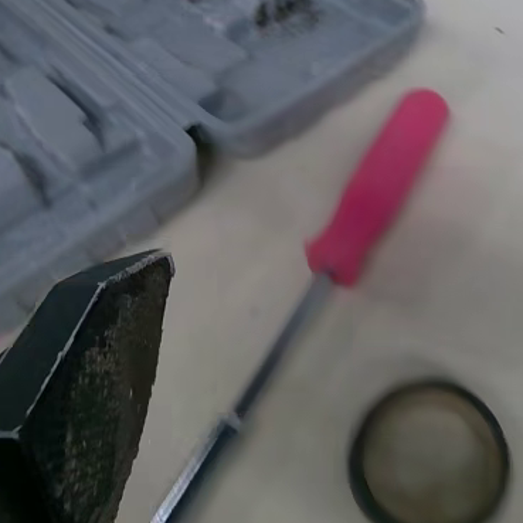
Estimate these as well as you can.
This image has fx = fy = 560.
> I need the width of the black tape roll.
47 mm.
